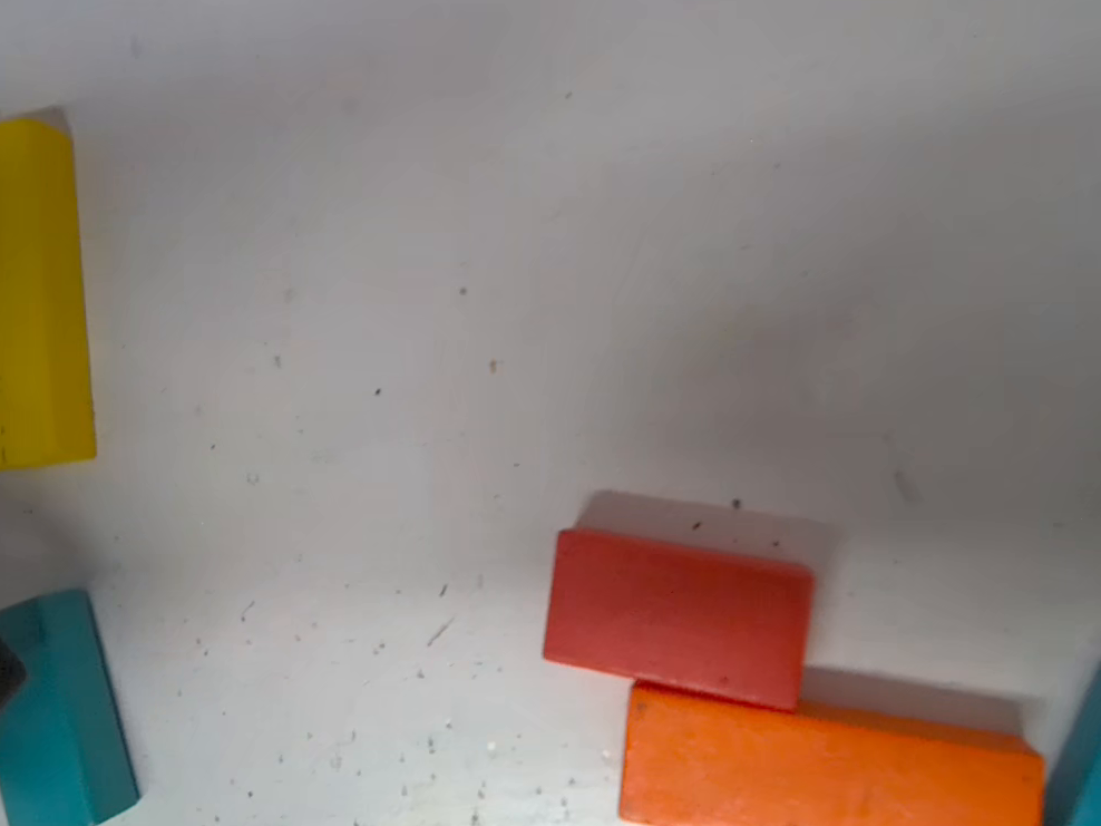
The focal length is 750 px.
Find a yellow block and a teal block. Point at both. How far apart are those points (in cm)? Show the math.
Yellow block: at (6, 164), depth ≈ 20.6 cm
Teal block: at (66, 777), depth ≈ 20.1 cm
Gap in the image plane ≈ 15.7 cm
Depth gap = 20.6 - 20.1 = 0.5 cm
Total distance = √(gap in the image plane² + depth gap²) = √(15.7² + 0.5²) = 15.7 cm
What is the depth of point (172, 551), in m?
0.211
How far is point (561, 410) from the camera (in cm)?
19.1
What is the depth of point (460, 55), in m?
0.198
